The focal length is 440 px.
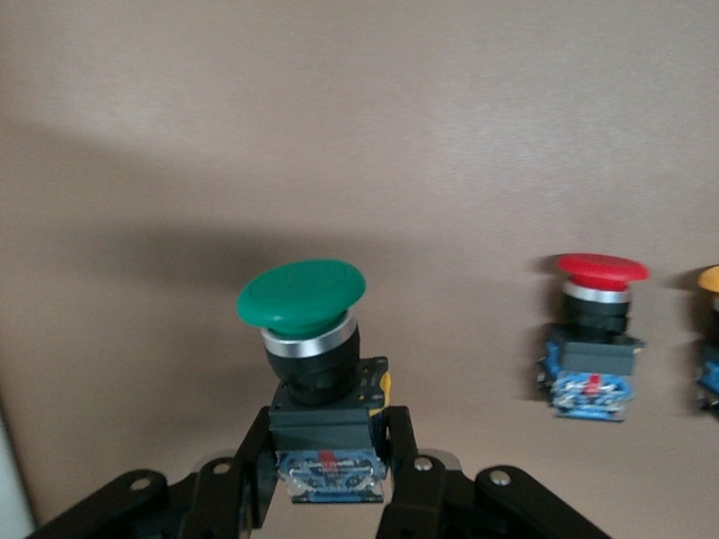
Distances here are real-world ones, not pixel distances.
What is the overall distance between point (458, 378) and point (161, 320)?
16.9 centimetres

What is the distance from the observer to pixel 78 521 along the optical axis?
0.311 feet

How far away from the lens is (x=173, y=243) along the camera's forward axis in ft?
0.779

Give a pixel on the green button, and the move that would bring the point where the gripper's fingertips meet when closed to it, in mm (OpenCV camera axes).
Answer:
[301,298], offset (-6, -52, -45)

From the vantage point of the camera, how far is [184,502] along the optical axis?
0.357 ft

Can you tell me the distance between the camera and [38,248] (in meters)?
0.247

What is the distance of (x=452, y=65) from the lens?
0.206 m

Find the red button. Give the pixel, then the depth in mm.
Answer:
(600, 270), 187 mm

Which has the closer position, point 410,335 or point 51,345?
point 410,335

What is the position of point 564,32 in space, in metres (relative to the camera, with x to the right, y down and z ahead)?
(0.093, -0.110, 0.198)

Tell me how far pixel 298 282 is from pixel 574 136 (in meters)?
0.158

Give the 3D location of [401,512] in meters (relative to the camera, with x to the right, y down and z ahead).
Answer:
(0.008, 0.051, 0.090)

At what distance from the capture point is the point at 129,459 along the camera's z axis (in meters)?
0.265

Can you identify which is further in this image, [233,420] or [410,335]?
[233,420]

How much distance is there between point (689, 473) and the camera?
22.8cm

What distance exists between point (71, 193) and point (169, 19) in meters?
0.108

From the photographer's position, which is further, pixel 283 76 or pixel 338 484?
pixel 283 76

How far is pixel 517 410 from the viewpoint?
23.2 cm

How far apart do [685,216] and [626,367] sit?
8.0 cm
